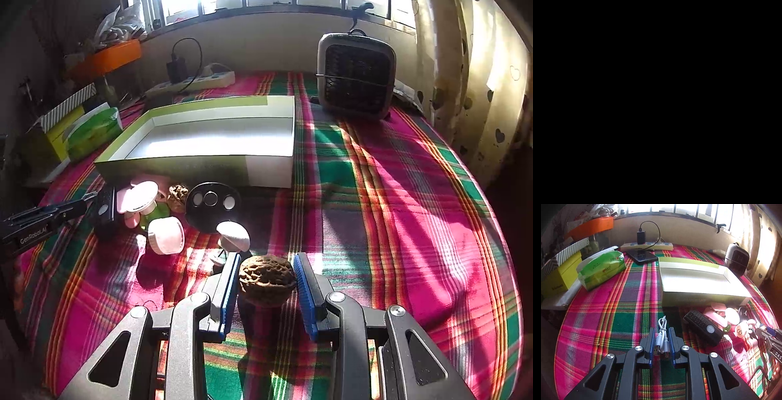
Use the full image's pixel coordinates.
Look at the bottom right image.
camera distance the phone located at [642, 256] minus the black speaker located at [704, 329]: 17.6 cm
depth reading for the green tissue pack located at [601, 270]: 18.5 cm
measured depth of the power strip located at [646, 246]: 36.2 cm
3D dist the green tissue pack located at [601, 270] to the black speaker located at [704, 329]: 25.2 cm
viewer distance to the surface at [588, 331]: 12.2 cm
the surface at [724, 320]-to-surface at [713, 258] depth gap: 28.0 cm
the surface at [671, 249] depth: 37.6 cm
camera depth of the surface at [727, 279]: 25.2 cm
